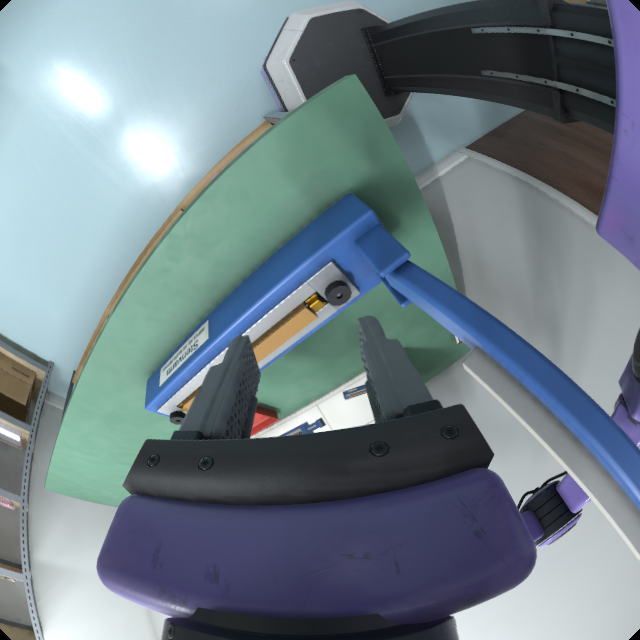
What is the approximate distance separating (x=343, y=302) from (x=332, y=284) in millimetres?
23

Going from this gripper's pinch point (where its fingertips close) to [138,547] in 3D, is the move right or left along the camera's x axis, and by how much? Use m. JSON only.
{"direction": "left", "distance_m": 0.031}

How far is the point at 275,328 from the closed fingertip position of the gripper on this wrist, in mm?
122

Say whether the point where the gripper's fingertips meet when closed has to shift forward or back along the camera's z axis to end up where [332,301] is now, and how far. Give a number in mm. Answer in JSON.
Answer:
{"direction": "forward", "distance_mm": 102}

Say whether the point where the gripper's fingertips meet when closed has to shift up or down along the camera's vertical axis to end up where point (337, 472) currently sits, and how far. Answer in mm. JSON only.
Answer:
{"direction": "down", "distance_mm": 17}

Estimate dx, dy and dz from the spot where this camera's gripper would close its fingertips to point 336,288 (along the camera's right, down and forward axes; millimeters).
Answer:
(23, -45, 92)

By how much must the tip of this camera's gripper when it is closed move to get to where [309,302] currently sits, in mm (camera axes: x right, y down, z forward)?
(-3, -33, 111)

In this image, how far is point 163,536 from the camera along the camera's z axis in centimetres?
3.7

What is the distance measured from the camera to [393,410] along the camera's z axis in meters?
0.080

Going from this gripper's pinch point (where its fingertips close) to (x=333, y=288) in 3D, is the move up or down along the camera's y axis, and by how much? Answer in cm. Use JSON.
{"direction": "up", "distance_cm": 4.5}

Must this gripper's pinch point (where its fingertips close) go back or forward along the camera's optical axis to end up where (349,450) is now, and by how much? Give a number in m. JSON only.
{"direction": "back", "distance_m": 0.095}

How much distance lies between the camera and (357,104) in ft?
0.637

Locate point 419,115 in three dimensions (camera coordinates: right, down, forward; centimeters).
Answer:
(44.0, -90.3, 88.5)

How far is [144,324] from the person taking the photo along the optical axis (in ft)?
0.956

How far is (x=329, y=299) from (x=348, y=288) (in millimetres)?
21

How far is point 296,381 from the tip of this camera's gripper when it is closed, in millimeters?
341

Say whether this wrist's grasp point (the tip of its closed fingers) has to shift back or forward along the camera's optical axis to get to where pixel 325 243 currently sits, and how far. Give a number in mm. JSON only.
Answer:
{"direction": "forward", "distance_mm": 80}

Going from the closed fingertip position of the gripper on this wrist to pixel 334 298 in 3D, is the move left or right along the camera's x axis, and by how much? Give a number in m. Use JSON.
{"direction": "right", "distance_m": 0.021}

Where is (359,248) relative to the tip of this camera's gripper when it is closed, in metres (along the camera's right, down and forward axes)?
(0.042, -0.078, 0.074)
